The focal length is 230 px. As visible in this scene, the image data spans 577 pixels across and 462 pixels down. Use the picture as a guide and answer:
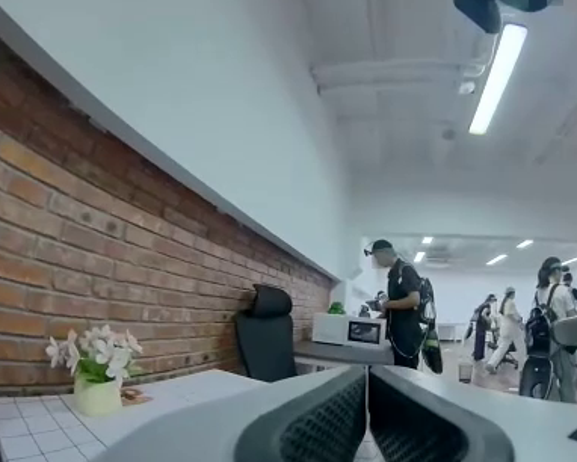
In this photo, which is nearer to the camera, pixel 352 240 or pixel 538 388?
pixel 538 388

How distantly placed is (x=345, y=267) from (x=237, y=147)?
91.96 inches

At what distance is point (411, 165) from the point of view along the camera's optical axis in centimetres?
296.4

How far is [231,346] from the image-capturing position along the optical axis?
1.118 meters

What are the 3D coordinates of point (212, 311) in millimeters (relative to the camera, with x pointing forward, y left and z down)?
(1032, 359, 356)

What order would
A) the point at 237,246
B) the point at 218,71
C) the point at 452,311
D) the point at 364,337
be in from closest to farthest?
the point at 218,71
the point at 237,246
the point at 364,337
the point at 452,311

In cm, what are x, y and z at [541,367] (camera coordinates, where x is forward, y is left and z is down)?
(89.7, -198.1, 113.2)

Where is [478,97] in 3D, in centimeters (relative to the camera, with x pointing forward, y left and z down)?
(146.5, -160.8, -131.5)

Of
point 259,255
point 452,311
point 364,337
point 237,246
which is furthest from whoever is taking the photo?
point 452,311

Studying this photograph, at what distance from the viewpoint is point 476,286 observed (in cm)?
341.5

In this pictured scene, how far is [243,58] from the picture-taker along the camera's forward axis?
0.953 meters

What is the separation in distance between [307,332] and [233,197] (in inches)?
62.73

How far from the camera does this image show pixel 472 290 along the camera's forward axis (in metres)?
3.439

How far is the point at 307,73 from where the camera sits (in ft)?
5.379

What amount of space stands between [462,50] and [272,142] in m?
1.830

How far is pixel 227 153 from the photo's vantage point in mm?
935

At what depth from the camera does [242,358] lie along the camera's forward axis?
100.3 cm

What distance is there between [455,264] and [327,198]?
3489 millimetres

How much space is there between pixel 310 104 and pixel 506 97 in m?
2.058

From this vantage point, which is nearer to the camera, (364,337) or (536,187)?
(364,337)

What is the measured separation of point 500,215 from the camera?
2.187 metres

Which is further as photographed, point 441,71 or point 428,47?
point 428,47

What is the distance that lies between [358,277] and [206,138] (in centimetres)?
298.2
